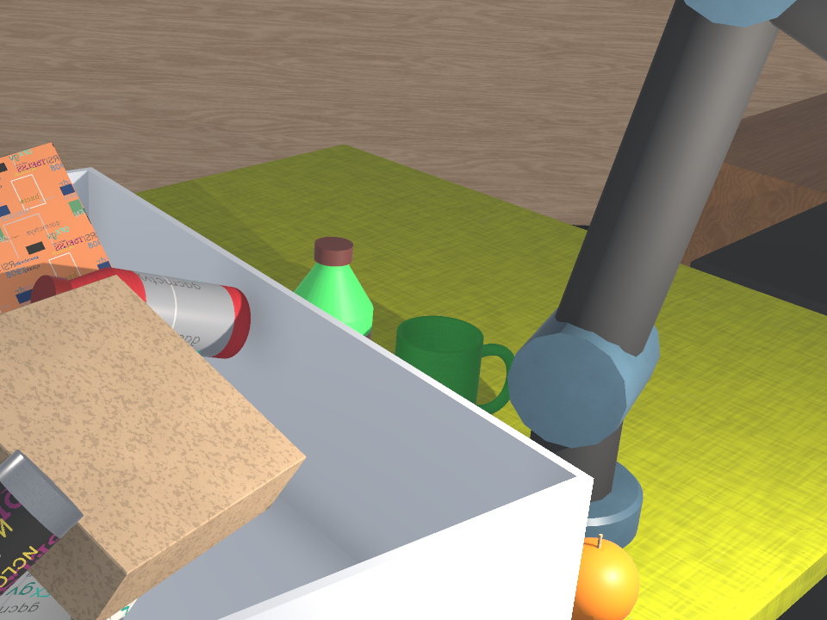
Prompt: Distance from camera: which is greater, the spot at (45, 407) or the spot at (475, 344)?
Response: the spot at (475, 344)

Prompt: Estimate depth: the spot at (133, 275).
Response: 34.6 inches

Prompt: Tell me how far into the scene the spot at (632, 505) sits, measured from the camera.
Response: 37.9 inches

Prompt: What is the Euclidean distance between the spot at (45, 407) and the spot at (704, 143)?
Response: 17.0 inches

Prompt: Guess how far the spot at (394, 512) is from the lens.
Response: 34.4 inches

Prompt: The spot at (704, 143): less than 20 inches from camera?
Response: nope

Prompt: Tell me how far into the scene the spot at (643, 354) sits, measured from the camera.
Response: 36.6 inches

